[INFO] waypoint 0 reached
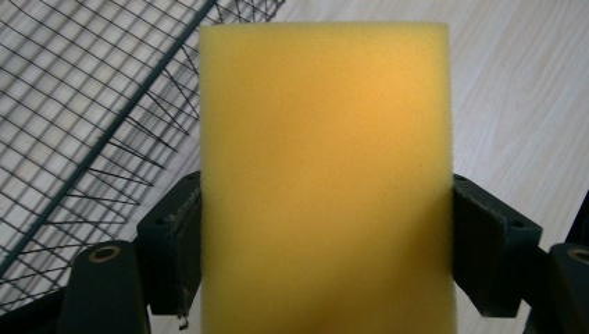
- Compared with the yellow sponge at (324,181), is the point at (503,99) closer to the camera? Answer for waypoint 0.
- No.
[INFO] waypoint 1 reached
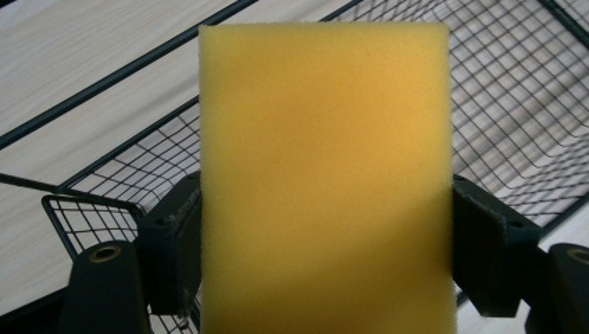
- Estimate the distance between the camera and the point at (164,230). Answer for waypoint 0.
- Depth: 2.5 inches.
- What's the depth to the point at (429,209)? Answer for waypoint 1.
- 2.9 inches, roughly.
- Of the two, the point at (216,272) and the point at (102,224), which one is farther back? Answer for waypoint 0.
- The point at (102,224) is the farther one.
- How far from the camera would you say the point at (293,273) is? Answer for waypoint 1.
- I'd estimate 2.9 inches.
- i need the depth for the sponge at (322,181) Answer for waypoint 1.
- 2.9 inches, roughly.
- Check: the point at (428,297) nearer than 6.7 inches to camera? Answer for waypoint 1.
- Yes.
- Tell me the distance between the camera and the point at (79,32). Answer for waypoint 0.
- About 8.2 inches from the camera.
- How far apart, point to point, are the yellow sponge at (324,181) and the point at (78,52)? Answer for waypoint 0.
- About 8.7 inches.
